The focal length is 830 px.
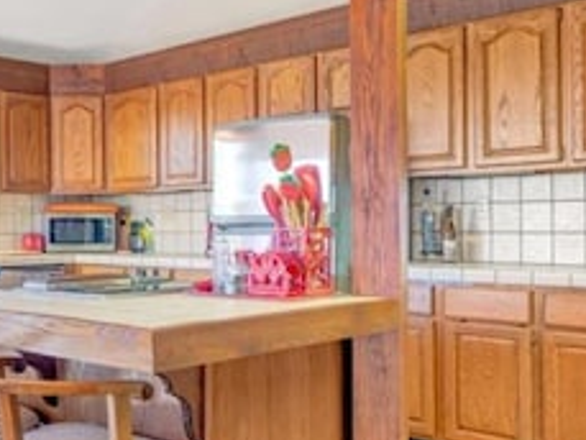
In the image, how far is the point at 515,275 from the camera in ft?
12.3

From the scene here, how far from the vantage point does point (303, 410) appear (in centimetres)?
214

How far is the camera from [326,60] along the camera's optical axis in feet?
15.7

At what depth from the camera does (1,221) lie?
5804mm

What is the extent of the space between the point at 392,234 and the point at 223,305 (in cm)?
56

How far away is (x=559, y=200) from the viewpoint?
13.9 feet

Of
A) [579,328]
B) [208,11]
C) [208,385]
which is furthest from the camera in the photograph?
[208,11]

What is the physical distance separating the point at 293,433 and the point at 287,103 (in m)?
3.09

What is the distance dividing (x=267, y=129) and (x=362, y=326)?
256cm

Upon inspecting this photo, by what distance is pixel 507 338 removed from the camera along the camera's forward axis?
3763 mm

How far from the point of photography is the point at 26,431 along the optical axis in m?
2.02

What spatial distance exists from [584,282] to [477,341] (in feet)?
1.80

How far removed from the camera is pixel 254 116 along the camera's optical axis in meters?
5.08

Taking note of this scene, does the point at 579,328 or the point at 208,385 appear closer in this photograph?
the point at 208,385

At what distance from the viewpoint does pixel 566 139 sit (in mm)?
3900

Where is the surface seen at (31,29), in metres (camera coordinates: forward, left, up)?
(5.47, 1.76, 1.27)

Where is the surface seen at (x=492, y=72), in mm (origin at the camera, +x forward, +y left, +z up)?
(4103, -908, 675)

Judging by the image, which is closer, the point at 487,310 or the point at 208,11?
the point at 487,310

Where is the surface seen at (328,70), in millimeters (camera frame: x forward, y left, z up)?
(4785, -176, 826)

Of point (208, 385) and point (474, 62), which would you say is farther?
point (474, 62)

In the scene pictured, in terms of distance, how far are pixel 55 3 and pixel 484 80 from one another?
9.02 ft

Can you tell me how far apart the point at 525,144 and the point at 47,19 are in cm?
316

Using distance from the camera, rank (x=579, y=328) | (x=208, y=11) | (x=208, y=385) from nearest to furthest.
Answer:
(x=208, y=385), (x=579, y=328), (x=208, y=11)
